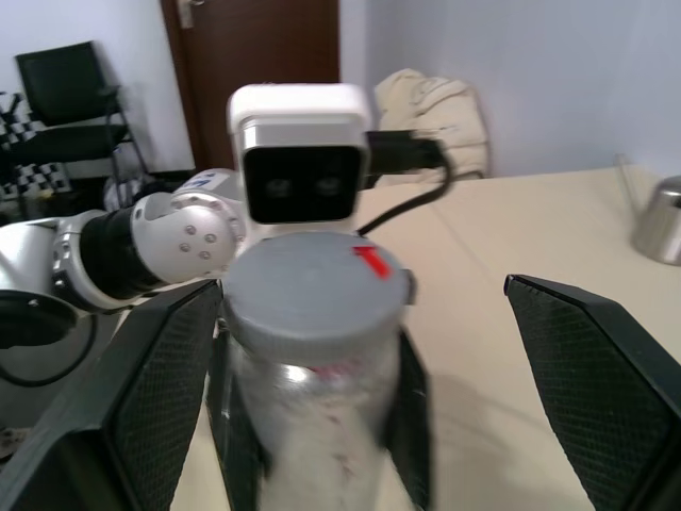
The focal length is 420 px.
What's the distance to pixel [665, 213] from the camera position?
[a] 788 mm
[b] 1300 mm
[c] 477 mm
c
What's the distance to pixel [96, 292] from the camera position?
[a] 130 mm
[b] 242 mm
b
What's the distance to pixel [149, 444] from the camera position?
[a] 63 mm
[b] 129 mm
a
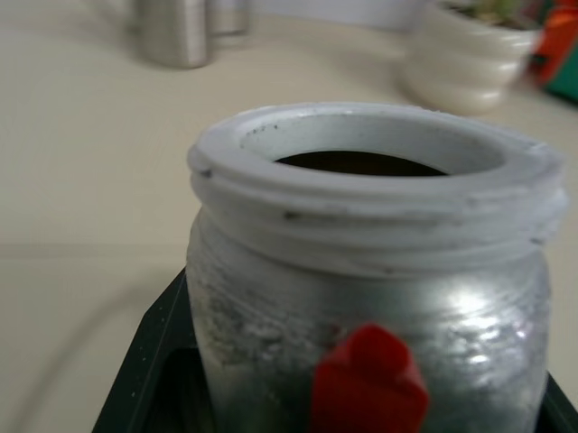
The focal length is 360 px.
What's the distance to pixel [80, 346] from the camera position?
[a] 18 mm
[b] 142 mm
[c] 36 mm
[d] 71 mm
b
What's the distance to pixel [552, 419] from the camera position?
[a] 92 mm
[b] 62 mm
b
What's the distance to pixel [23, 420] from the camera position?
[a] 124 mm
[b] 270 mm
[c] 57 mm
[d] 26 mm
a
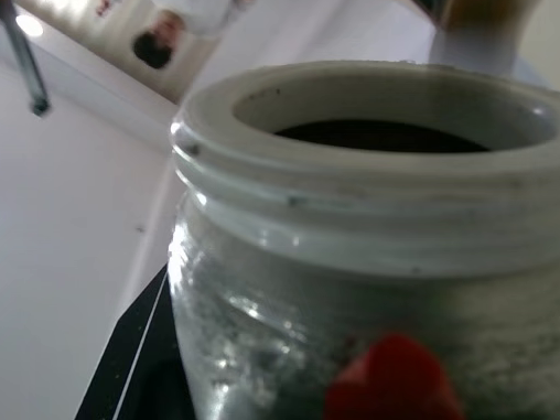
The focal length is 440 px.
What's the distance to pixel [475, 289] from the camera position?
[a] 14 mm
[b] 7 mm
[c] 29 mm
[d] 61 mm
d
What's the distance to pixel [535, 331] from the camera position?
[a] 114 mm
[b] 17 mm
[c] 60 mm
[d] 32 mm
c
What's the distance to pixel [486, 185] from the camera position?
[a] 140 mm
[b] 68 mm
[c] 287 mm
b
